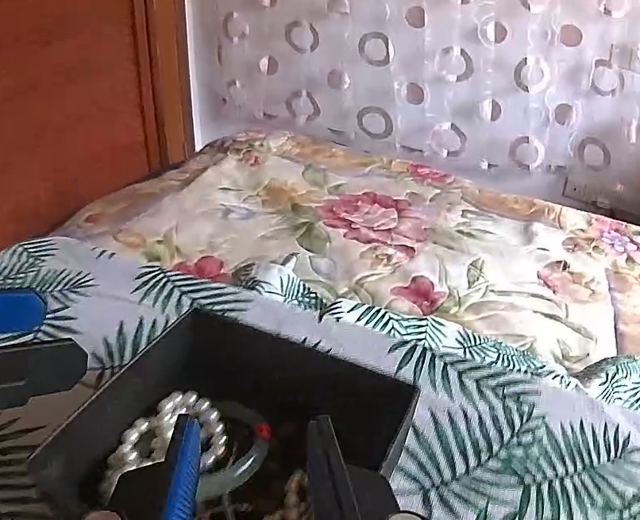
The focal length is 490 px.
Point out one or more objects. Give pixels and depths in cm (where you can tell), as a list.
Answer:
- pearls (169,419)
- green bangle (237,467)
- box (225,364): 25.3 cm

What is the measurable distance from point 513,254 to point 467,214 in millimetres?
191

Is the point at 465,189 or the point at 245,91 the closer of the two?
the point at 465,189

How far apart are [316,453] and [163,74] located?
4.547ft

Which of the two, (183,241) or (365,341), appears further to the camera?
(183,241)

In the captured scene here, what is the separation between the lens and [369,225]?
42.37 inches

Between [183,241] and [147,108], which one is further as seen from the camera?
[147,108]

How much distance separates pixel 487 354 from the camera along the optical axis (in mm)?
707

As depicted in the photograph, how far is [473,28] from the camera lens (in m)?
1.696

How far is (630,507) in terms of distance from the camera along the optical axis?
0.206 meters

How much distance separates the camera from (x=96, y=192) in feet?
3.811

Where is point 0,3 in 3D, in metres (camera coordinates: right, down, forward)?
(-0.617, -0.549, 0.737)

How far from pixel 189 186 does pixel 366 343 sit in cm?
88.7

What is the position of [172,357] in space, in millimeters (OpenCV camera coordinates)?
(-76, 50, 243)

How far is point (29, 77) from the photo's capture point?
0.871m

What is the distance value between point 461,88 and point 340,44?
529 millimetres

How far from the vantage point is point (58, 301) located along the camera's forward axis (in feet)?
1.133

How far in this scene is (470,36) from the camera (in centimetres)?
172.0
